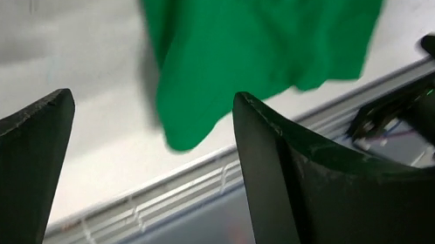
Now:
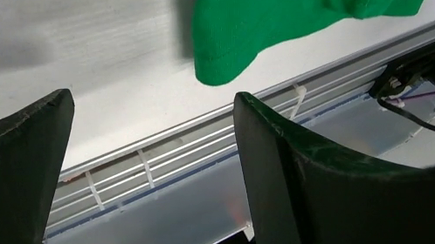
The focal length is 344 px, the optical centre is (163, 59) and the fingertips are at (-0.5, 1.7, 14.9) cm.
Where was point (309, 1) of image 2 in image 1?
[259, 77]
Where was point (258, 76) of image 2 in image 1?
[220, 138]
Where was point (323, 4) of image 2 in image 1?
[270, 79]
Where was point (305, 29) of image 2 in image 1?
[262, 95]
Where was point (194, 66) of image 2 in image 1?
[164, 132]
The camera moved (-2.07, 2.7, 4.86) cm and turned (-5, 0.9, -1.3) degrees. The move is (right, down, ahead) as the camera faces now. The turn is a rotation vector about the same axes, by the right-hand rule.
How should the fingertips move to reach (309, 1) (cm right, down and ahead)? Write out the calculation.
Match in image 1: (259, 77)
Lens distortion: small
Corrected for the turn = (259, 77) rotated by (5, -0.9, 1.3) degrees = (253, 49)
Disparity in x = 253 - 309 = -56 px
Pixels from centre = 253 - 163 = 90 px
Depth = (focal length * move right - pixels from centre * move ahead) / disparity = (344 * (-2.07) - 90 * 4.86) / (-56) = (-712.08 - 437.4) / (-56) = -1149.48 / (-56) = 20.5 cm
Right of the camera = (x - centre x) * depth / focal length = (309 - 163) * 20.5 / 344 = 8.7 cm
Down from the camera = (y - centre y) * depth / focal length = (1 - 59) * 20.5 / 344 = -3.5 cm
Offset = (right, down, depth) - fingertips = (8.7, -3.5, 20.5) - (-0.5, 1.7, 14.9) = (9.2, -5.2, 5.6) cm
Is that point where the fingertips would close? no
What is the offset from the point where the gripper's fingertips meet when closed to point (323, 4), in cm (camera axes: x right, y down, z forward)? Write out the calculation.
Match in image 1: (270, 79)
Lens distortion: small
Corrected for the turn = (270, 79) rotated by (5, -0.9, 1.3) degrees = (264, 51)
Disparity in x = 264 - 323 = -59 px
Pixels from centre = 264 - 163 = 101 px
Depth = (focal length * move right - pixels from centre * move ahead) / disparity = (344 * (-2.07) - 101 * 4.86) / (-59) = (-712.08 - 490.86) / (-59) = -1202.94 / (-59) = 20.4 cm
Right of the camera = (x - centre x) * depth / focal length = (323 - 163) * 20.4 / 344 = 9.5 cm
Down from the camera = (y - centre y) * depth / focal length = (4 - 59) * 20.4 / 344 = -3.3 cm
Offset = (right, down, depth) - fingertips = (9.5, -3.3, 20.4) - (-0.5, 1.7, 14.9) = (10.0, -5.0, 5.5) cm
Is that point where the fingertips would close? no
